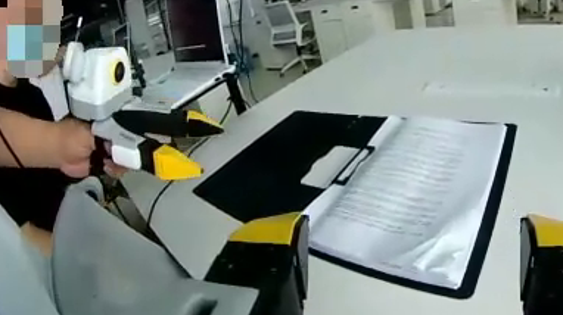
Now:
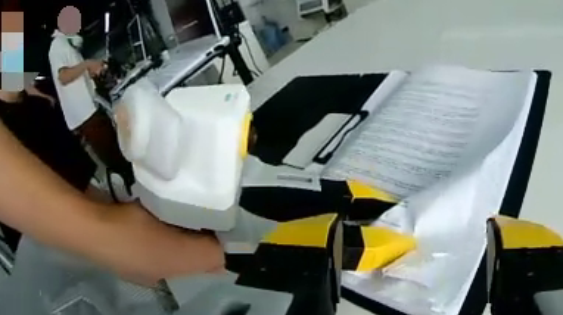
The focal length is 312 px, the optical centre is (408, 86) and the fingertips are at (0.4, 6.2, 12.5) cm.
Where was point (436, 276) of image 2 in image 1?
[443, 255]
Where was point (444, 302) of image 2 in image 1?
[451, 270]
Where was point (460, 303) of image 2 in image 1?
[463, 271]
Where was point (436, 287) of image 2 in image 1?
[443, 261]
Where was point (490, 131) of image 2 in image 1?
[472, 167]
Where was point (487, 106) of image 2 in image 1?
[469, 149]
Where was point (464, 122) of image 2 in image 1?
[453, 159]
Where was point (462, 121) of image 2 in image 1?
[450, 158]
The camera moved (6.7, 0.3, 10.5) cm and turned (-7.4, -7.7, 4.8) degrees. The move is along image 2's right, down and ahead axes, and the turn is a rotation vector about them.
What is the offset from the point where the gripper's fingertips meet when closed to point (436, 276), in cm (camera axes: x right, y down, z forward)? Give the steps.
Same point in image 1: (443, 255)
Lens distortion: large, but it has little effect on this depth
Corrected for the turn = (443, 255) rotated by (7.4, 7.7, -4.8) degrees = (495, 205)
Parallax in y = 205 - 276 = -71 px
Pixels from centre = 205 - 86 = 119 px
Depth = (focal length × move down - pixels from centre × move ahead) / parallax = (312 × 0.3 - 119 × 10.5) / (-71) = (93.6 - 1249.5) / (-71) = -1155.9 / (-71) = 16.3 cm
Right of the camera ≈ 1.7 cm
Down from the camera ≈ 11.6 cm
From the fingertips = (right, down, depth) - fingertips = (1.7, 11.6, 16.3) - (0.4, 6.2, 12.5) = (1.3, 5.4, 3.8) cm
Is that point where the fingertips would close? no
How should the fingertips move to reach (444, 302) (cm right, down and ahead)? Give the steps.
Same point in image 1: (451, 270)
Lens distortion: large, but it has little effect on this depth
Corrected for the turn = (451, 270) rotated by (7.4, 7.7, -4.8) degrees = (504, 218)
Parallax in y = 218 - 302 = -84 px
Pixels from centre = 218 - 86 = 132 px
Depth = (focal length × move down - pixels from centre × move ahead) / parallax = (312 × 0.3 - 132 × 10.5) / (-84) = (93.6 - 1386) / (-84) = -1292.4 / (-84) = 15.4 cm
Right of the camera ≈ 2.2 cm
Down from the camera ≈ 13.0 cm
From the fingertips = (right, down, depth) - fingertips = (2.2, 13.0, 15.4) - (0.4, 6.2, 12.5) = (1.8, 6.8, 2.9) cm
Is that point where the fingertips would close? no
